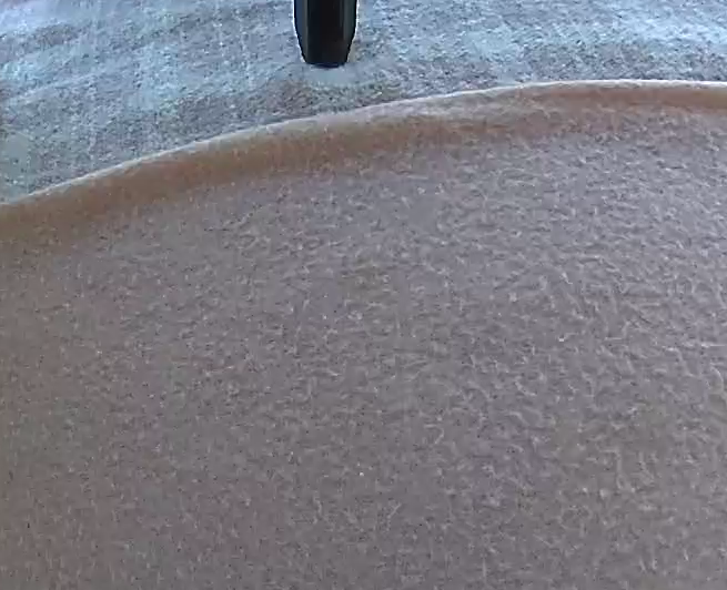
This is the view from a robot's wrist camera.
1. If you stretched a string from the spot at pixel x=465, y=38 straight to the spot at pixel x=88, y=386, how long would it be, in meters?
0.14 meters or so.
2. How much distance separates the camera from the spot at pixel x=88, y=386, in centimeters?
That's 15 centimeters.
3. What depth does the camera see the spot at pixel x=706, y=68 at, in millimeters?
About 176 millimeters.
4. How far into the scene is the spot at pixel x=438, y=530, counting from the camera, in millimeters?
Maybe 124 millimeters.
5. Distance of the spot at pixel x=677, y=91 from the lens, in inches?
Depth: 7 inches.
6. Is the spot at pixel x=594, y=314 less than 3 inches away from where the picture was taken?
No.
